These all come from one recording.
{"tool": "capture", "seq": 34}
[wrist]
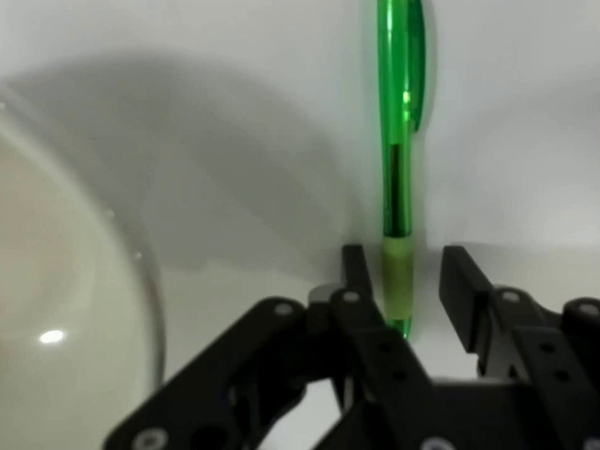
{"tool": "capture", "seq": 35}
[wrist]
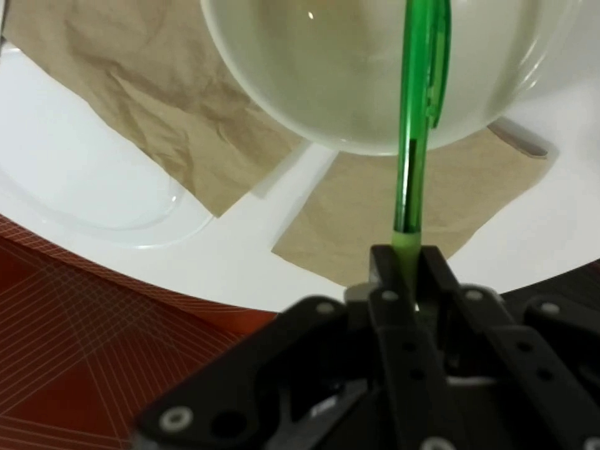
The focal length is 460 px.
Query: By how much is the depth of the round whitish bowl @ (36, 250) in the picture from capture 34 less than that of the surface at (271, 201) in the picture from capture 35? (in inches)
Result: 6.2
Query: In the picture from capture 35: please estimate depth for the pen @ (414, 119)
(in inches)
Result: 5.5
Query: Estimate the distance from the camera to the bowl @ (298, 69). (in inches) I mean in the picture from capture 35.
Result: 8.0
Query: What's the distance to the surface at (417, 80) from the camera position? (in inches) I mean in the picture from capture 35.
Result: 5.3
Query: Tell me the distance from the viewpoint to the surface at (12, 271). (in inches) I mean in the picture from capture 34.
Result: 6.1
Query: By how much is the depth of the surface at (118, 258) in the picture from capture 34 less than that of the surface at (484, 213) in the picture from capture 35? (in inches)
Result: 7.3
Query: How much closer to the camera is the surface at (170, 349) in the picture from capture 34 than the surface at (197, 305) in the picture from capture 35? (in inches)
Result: 30.6
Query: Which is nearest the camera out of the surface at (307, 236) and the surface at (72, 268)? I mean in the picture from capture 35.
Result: surface at (307, 236)
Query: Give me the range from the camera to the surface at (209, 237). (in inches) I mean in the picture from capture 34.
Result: 6.5
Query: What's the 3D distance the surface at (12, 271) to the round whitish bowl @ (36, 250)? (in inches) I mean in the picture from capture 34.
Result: 0.5
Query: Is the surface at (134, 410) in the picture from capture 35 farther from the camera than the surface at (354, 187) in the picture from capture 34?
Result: Yep
